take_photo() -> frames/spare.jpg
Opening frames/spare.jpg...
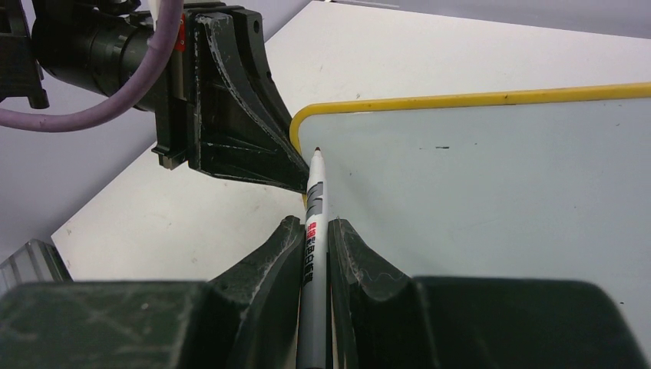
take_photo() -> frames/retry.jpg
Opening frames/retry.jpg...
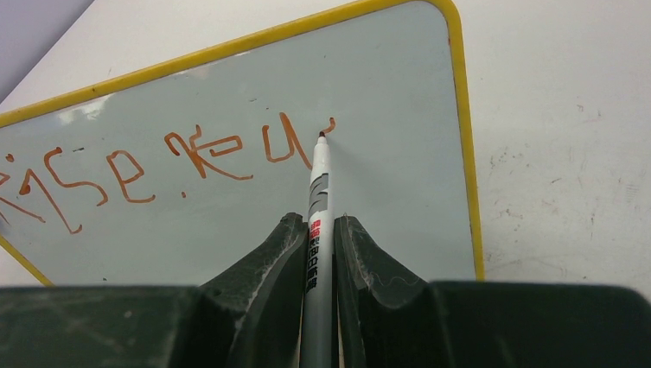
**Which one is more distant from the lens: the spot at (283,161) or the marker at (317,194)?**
The spot at (283,161)

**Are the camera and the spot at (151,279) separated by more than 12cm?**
Yes

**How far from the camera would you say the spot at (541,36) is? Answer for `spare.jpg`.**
Roughly 48.3cm

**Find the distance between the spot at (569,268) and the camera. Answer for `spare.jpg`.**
Roughly 20.0cm

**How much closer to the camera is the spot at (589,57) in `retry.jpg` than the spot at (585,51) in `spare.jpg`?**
7.8cm

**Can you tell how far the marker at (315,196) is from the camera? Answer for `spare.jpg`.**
Roughly 15.8cm

